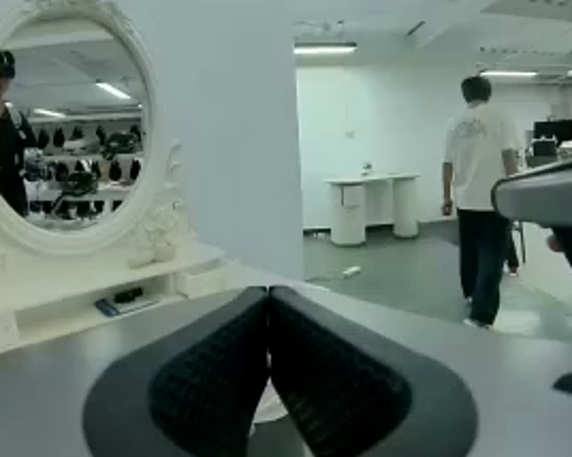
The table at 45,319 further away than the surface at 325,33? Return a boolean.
false

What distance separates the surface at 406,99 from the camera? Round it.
159 inches

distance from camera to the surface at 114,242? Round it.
32 inches

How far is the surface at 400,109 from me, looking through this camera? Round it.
159 inches

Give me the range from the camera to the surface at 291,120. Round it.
47 inches

